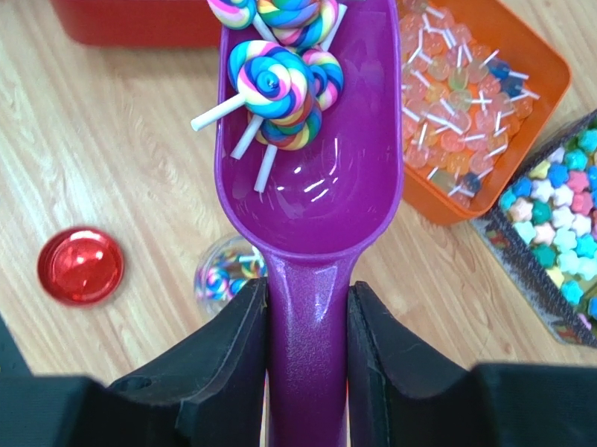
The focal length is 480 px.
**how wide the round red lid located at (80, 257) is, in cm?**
6.6 cm

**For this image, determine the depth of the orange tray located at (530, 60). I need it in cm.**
46.4 cm

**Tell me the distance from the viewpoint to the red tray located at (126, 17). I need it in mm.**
350 mm

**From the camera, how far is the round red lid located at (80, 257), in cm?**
38.6 cm

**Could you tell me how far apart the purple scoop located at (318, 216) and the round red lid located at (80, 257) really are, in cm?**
31.1 cm

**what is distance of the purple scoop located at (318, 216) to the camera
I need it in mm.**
137 mm

